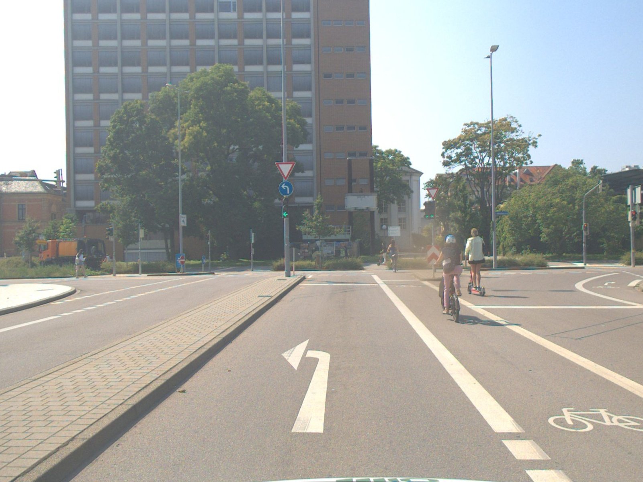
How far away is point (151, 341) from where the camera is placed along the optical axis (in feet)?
30.8

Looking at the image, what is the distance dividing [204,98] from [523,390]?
61.7 metres

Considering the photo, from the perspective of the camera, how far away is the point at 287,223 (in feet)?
221

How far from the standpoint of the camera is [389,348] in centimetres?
946

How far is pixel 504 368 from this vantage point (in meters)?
7.97

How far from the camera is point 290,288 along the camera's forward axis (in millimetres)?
20211

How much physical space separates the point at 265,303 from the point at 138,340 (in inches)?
226

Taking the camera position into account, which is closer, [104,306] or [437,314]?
[437,314]

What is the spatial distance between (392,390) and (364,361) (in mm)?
1621

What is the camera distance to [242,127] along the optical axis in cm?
6542

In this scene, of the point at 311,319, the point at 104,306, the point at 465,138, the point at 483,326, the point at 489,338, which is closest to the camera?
the point at 489,338

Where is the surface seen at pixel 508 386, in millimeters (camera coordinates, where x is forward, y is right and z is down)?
(6925, 2016, 1499)

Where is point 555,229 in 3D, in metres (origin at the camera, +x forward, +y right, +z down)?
(54.51, 19.97, -0.93)

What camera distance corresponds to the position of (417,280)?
25680 millimetres

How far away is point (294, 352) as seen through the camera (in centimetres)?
915

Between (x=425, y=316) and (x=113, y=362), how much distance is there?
7413 mm

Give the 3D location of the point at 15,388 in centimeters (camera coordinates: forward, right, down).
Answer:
(711, -326, 150)

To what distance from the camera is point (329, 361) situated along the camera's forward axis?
8468 mm

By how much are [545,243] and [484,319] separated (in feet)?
188

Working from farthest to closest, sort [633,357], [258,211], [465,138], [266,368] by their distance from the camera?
[465,138] → [258,211] → [633,357] → [266,368]

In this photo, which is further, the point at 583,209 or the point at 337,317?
the point at 583,209

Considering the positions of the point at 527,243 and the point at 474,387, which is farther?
the point at 527,243

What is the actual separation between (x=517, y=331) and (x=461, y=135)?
231 ft
